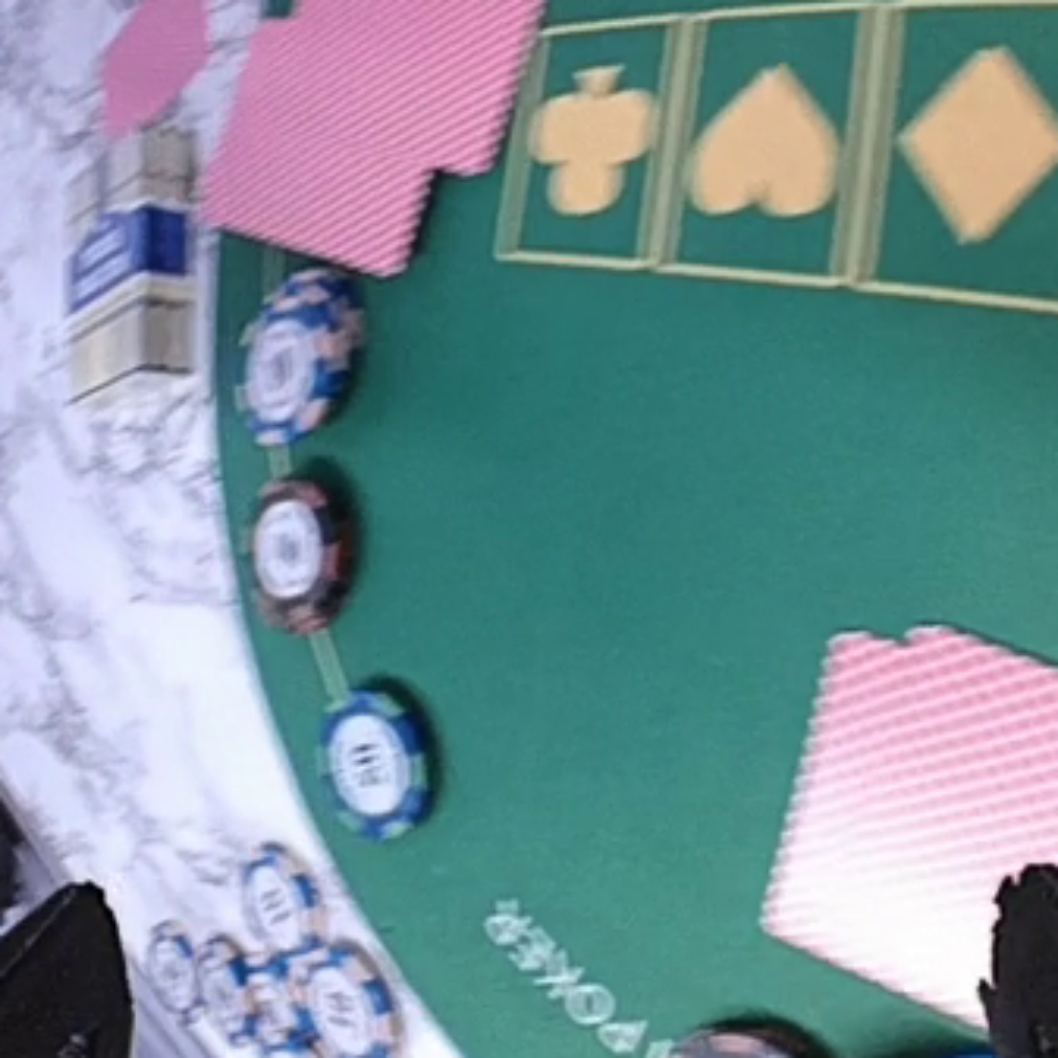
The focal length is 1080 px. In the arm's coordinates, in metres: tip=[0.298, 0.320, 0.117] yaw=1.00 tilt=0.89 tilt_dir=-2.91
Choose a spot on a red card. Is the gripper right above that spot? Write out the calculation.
Red card: pixel (965, 761)
Where the gripper would land: (959, 754)
Offset right in the picture ≈ 0.001 m
Offset up in the picture ≈ -0.002 m
Picture right, in the arm's axes = (cos(yaw), sin(yaw)) = (cos(1.00), sin(1.00)) = (0.540, 0.841)
Picture up, in the arm's axes = (-sin(yaw), cos(yaw)) = (-0.841, 0.540)
Move = offset right * picture right + offset up * picture up = 0.001 * (0.540, 0.841) + (-0.002) * (-0.841, 0.540) = (0.002, 0.000) m
Goal = tip + move = (0.298, 0.320) + (0.002, 0.000) = (0.300, 0.320) m
Length of the move = sqrt(0.002^2 + 0.000^2) = 0.002 m
Lined up (within 0.02 m)? 0.002 < 0.02, so yes
